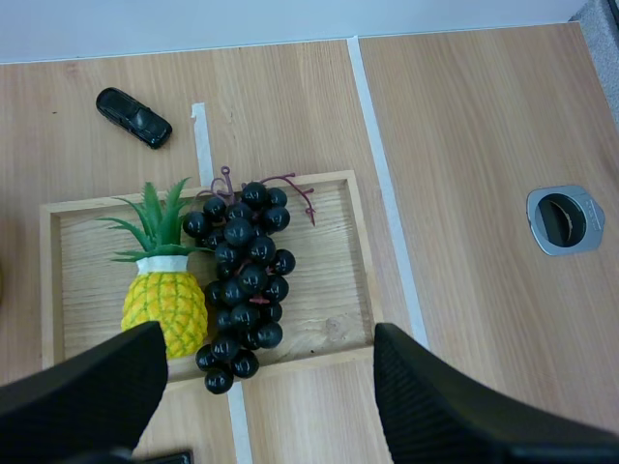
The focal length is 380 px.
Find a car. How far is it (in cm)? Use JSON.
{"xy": [121, 108], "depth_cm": 32.6}
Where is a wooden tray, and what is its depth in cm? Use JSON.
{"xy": [332, 311], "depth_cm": 32.3}
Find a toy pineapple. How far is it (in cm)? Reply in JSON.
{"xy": [166, 295], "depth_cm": 25.7}
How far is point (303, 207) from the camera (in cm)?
33.9
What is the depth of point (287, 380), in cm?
31.4
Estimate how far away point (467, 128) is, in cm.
38.4
